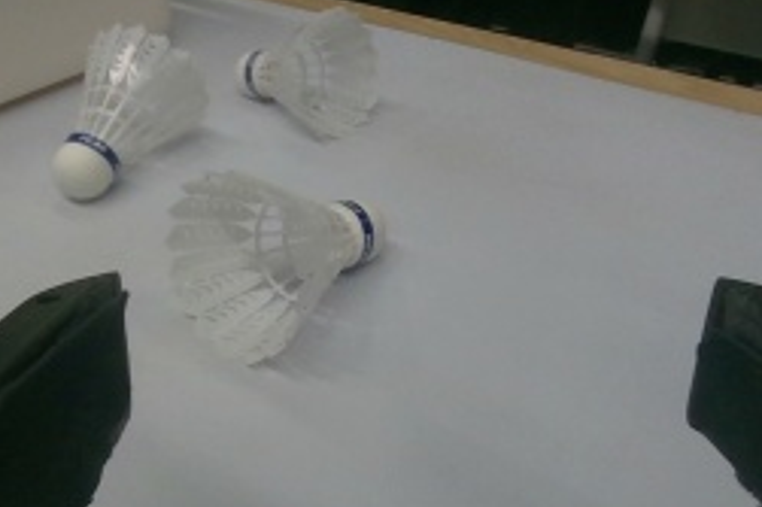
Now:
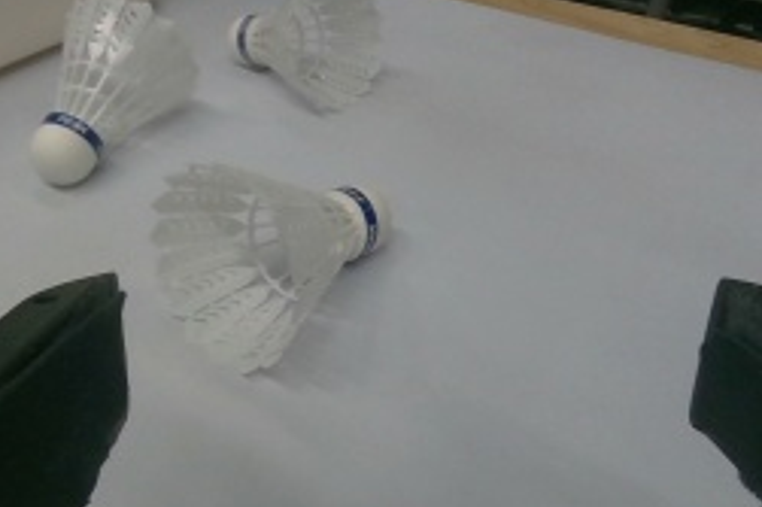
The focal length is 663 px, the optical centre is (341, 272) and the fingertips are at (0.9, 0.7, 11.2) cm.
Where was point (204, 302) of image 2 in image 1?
[214, 302]
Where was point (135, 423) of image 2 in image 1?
[137, 422]
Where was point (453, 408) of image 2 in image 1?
[443, 399]
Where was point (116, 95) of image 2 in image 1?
[133, 119]
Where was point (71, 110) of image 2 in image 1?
[92, 131]
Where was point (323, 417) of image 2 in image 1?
[322, 404]
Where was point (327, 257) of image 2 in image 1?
[327, 262]
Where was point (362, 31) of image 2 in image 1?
[361, 67]
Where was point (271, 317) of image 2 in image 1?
[275, 316]
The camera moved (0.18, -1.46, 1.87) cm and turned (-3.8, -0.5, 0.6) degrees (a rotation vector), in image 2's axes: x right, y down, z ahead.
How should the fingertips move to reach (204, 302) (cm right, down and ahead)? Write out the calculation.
Match in image 1: (214, 302)
Lens distortion: small
With the camera's turn undone = (214, 302) rotated by (3.8, 0.5, -0.6) degrees = (220, 259)
Shift in y = 259 − 302 = -43 px
Pixels from centre = 259 − 272 = -13 px
Depth = (focal length × move down − pixels from centre × move ahead) ÷ shift = (663 × (-1.46) − (-13) × 1.87) ÷ (-43) = (-967.98 − (-24.31)) ÷ (-43) = -943.67 ÷ (-43) = 21.9 cm
Right of the camera = (x − centre x) × depth ÷ focal length = (204 − 341) × 21.9 ÷ 663 = -4.5 cm
Down from the camera = (y − centre y) × depth ÷ focal length = (302 − 272) × 21.9 ÷ 663 = 1.0 cm
From the fingertips = (right, down, depth) − fingertips = (-4.5, 1.0, 21.9) − (0.9, 0.7, 11.2) = (-5.4, 0.3, 10.7) cm
Between the fingers? no
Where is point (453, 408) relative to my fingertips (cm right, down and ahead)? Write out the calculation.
Match in image 1: (443, 399)
Lens distortion: small
With the camera's turn undone = (443, 399) rotated by (3.8, 0.5, -0.6) degrees = (449, 353)
Shift in y = 353 − 408 = -55 px
Pixels from centre = 353 − 272 = 81 px
Depth = (focal length × move down − pixels from centre × move ahead) ÷ shift = (663 × (-1.46) − 81 × 1.87) ÷ (-55) = (-967.98 − 151.47) ÷ (-55) = -1119.45 ÷ (-55) = 20.4 cm
Right of the camera = (x − centre x) × depth ÷ focal length = (453 − 341) × 20.4 ÷ 663 = 3.4 cm
Down from the camera = (y − centre y) × depth ÷ focal length = (408 − 272) × 20.4 ÷ 663 = 4.2 cm
From the fingertips = (right, down, depth) − fingertips = (3.4, 4.2, 20.4) − (0.9, 0.7, 11.2) = (2.5, 3.5, 9.2) cm
Between the fingers? no
